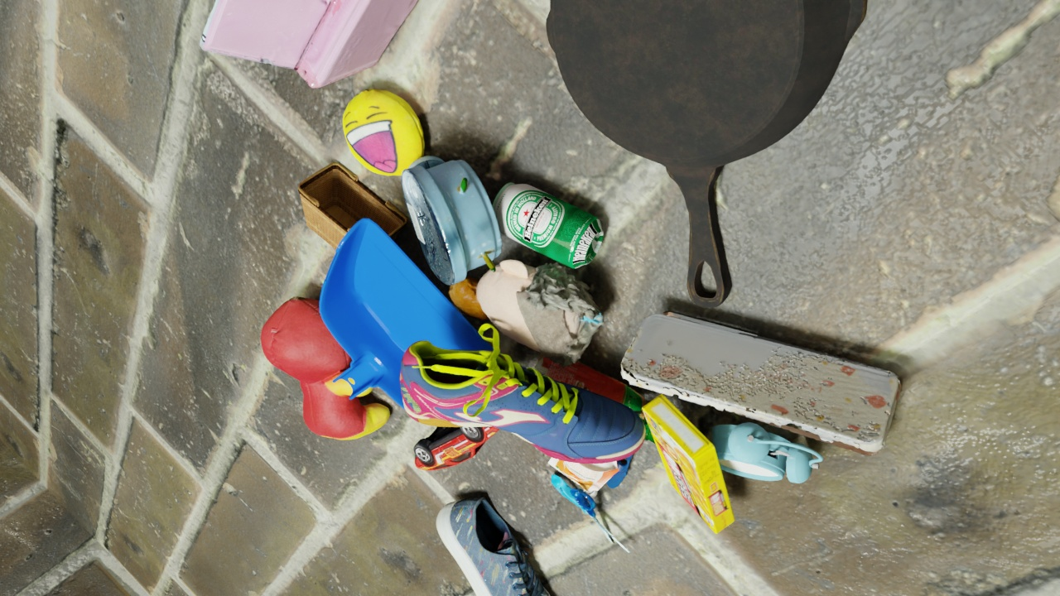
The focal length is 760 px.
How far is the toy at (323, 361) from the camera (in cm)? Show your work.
Opposite edges: (277, 308), (364, 436)
Physical span: about 20.7 cm
Span in the image = sqrt((364 - 277)^2 + (436 - 308)^2) = 155 px
Depth = focal length * physical span / span in the image = 760 * 20.7 / 155 = 101.5 cm
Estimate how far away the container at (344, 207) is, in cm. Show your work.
Opposite edges: (315, 172), (393, 235)
Physical span: about 11.3 cm
Span in the image = sqrt((393 - 315)^2 + (235 - 172)^2) = 100 px
Depth = focal length * physical span / span in the image = 760 * 11.3 / 100 = 85.9 cm
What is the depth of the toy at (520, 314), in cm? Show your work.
Opposite edges: (451, 285), (579, 359)
Physical span: about 14.8 cm
Span in the image = sqrt((579 - 451)^2 + (359 - 285)^2) = 148 px
Depth = focal length * physical span / span in the image = 760 * 14.8 / 148 = 76.0 cm
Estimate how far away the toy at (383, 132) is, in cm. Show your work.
Opposite edges: (385, 90), (385, 175)
Physical span: about 8.7 cm
Span in the image = 175 - 90 = 85 px
Depth = focal length * physical span / span in the image = 760 * 8.7 / 85 = 77.8 cm
